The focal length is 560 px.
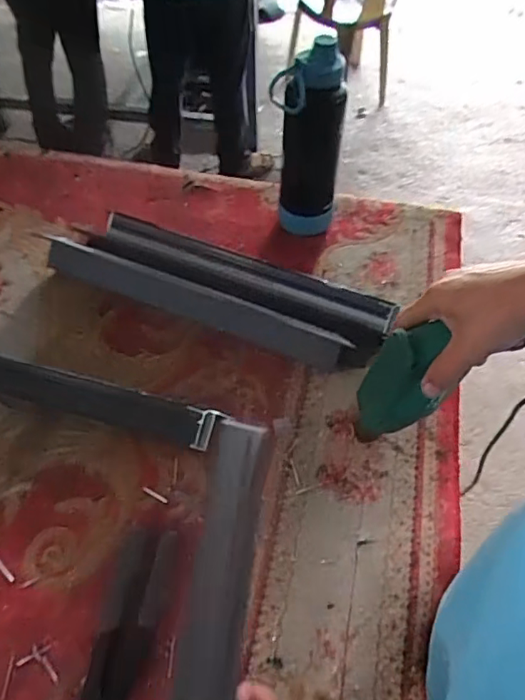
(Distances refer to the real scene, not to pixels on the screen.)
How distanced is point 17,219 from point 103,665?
71.3cm

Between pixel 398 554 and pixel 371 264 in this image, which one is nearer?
pixel 398 554

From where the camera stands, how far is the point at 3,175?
3.309ft

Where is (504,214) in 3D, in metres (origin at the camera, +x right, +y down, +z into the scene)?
(0.936, -0.525, 2.156)

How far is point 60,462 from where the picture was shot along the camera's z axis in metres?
0.69

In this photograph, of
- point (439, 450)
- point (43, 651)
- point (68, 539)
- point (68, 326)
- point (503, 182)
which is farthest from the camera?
point (503, 182)

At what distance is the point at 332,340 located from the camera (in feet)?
2.47

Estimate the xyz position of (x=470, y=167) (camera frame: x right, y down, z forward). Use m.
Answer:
(0.859, -0.753, 2.305)

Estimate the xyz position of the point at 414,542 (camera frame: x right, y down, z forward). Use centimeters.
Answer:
(16.7, 21.1, 61.3)

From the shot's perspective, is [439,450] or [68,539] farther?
[439,450]

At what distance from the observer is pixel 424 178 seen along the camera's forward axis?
2.30m

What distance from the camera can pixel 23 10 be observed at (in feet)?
6.45

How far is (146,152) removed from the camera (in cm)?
244.5

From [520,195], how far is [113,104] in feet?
5.57

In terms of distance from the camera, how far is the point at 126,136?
2556mm

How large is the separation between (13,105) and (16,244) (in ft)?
5.77

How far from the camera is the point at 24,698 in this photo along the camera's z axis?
1.767 ft

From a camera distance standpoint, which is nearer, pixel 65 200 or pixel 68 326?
pixel 68 326

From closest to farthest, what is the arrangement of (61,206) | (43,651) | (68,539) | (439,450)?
1. (43,651)
2. (68,539)
3. (439,450)
4. (61,206)

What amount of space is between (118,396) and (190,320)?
0.546 feet

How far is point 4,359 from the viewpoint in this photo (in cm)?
72.7

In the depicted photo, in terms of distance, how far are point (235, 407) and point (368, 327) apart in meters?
0.21

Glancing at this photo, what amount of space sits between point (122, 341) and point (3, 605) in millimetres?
361
